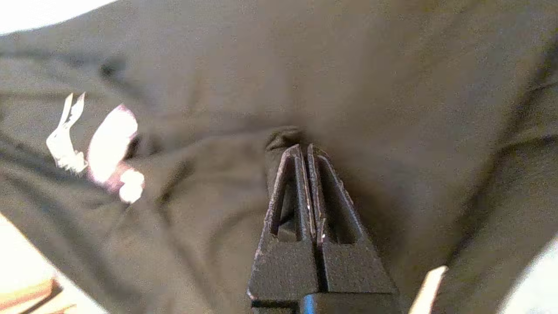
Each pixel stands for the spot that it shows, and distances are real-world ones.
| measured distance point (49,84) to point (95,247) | 159mm |
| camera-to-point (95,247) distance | 225mm |
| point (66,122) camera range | 251mm |
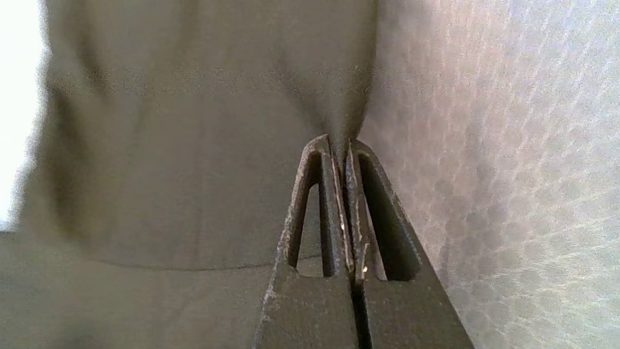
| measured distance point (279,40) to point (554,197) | 114mm |
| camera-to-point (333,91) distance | 151mm |
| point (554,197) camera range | 137mm |
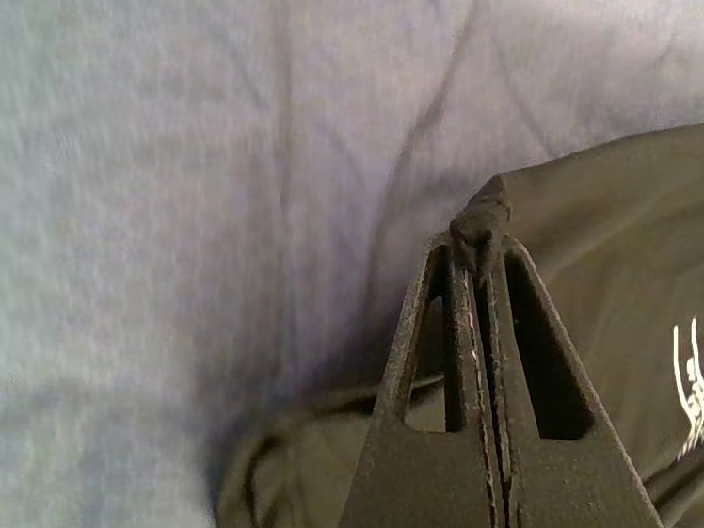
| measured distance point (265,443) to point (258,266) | 56mm |
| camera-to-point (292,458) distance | 199mm |
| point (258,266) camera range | 204mm |
